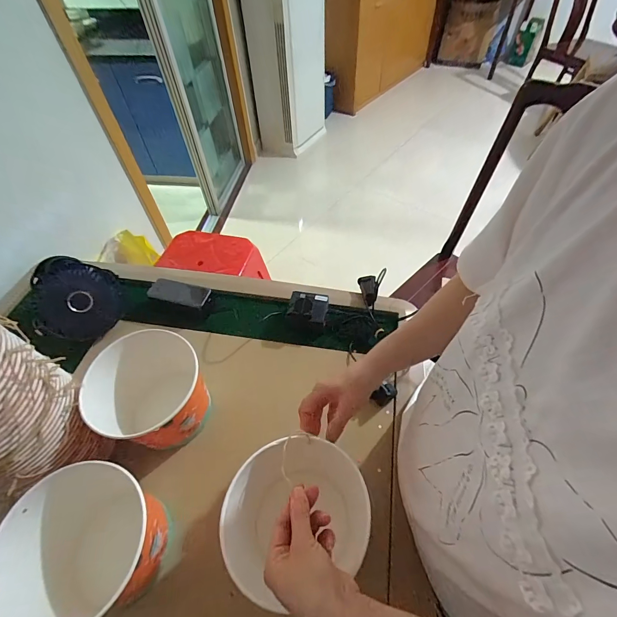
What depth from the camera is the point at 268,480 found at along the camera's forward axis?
18.64 inches

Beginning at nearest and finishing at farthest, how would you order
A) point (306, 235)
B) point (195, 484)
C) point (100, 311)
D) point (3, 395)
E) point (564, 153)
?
1. point (564, 153)
2. point (3, 395)
3. point (195, 484)
4. point (100, 311)
5. point (306, 235)

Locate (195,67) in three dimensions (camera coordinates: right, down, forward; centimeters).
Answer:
(-57.1, -121.6, 167.0)

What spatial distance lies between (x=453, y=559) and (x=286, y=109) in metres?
2.503

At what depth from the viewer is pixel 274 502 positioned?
18.00 inches

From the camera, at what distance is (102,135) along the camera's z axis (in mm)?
1117

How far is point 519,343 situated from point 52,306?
2.387ft

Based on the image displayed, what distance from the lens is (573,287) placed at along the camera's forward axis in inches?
8.24

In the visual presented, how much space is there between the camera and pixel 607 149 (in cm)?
21.2

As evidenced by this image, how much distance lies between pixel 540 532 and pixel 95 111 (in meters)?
1.471

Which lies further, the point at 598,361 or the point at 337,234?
the point at 337,234

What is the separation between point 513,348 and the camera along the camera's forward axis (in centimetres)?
24.8

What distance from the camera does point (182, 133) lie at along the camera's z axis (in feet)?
6.832

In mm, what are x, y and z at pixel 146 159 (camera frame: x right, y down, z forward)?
(-1114, -1025, 2271)

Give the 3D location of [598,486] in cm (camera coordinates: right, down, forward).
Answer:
(15.0, 9.2, 17.1)

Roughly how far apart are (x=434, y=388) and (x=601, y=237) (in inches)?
8.44

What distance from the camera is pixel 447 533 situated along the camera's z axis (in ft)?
0.972

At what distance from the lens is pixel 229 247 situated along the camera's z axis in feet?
3.516

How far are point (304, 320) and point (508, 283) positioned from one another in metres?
0.413

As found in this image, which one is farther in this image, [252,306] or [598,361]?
[252,306]

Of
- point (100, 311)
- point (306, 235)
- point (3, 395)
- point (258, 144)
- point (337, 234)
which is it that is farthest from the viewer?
point (258, 144)

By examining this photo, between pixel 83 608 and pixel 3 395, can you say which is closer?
pixel 3 395

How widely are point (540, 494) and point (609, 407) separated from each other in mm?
66
